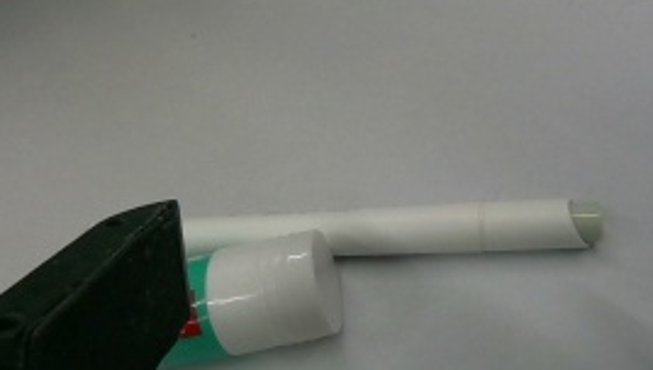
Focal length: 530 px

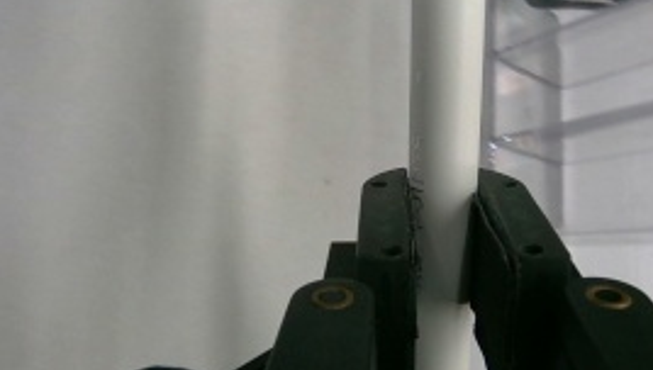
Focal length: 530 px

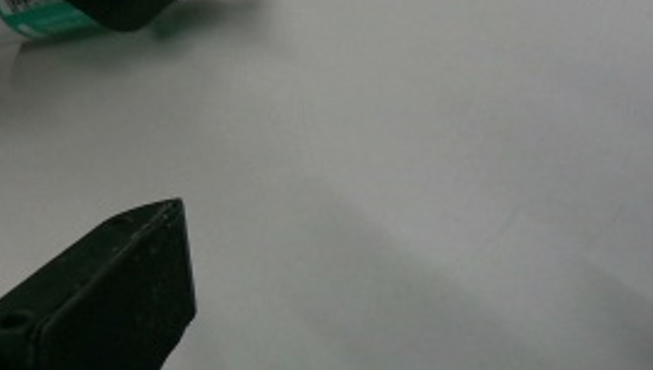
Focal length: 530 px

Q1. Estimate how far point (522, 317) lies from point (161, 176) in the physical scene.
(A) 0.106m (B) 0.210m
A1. (A) 0.106m

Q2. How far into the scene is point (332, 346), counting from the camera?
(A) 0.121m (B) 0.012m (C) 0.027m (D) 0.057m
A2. (A) 0.121m

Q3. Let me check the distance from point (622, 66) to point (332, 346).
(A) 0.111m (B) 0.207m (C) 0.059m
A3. (A) 0.111m

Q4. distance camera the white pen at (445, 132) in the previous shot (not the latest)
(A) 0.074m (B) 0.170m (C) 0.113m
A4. (A) 0.074m

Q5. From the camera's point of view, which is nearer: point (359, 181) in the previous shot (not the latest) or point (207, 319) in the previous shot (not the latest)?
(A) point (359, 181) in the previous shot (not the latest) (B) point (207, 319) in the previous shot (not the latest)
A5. (B) point (207, 319) in the previous shot (not the latest)

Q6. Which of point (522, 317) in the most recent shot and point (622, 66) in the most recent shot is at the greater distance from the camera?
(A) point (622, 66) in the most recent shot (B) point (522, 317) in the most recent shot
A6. (A) point (622, 66) in the most recent shot

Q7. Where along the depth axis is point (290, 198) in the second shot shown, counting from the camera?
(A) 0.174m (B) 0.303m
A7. (A) 0.174m

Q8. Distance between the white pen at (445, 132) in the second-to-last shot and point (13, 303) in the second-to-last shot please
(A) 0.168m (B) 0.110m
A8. (B) 0.110m

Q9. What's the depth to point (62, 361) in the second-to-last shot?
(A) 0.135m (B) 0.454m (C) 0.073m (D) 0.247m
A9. (A) 0.135m

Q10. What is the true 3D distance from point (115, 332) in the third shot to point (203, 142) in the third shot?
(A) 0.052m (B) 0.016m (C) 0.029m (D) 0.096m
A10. (D) 0.096m

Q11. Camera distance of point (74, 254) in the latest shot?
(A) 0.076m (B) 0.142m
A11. (A) 0.076m

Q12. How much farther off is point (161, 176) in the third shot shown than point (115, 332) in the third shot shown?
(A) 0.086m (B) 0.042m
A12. (A) 0.086m

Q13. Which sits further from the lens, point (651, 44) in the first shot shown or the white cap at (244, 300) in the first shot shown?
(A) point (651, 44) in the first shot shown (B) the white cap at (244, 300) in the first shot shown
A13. (A) point (651, 44) in the first shot shown

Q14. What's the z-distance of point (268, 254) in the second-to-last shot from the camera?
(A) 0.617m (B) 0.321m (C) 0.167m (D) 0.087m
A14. (C) 0.167m

